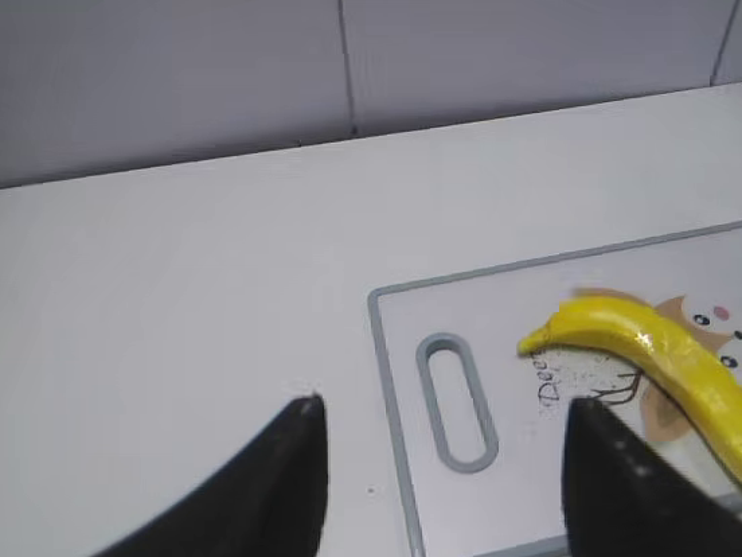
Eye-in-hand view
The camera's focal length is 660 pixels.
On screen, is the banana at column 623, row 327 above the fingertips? yes
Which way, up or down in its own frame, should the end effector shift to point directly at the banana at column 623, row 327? down
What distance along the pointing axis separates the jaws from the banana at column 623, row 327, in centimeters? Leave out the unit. 31.2
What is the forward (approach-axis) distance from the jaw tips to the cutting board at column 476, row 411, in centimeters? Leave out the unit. 28.8
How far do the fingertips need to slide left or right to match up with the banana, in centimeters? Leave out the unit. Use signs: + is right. 12.6
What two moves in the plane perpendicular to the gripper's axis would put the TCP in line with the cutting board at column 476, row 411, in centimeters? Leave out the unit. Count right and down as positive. [2.5, 17.4]
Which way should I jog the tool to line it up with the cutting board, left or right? right
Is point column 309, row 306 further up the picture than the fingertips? yes
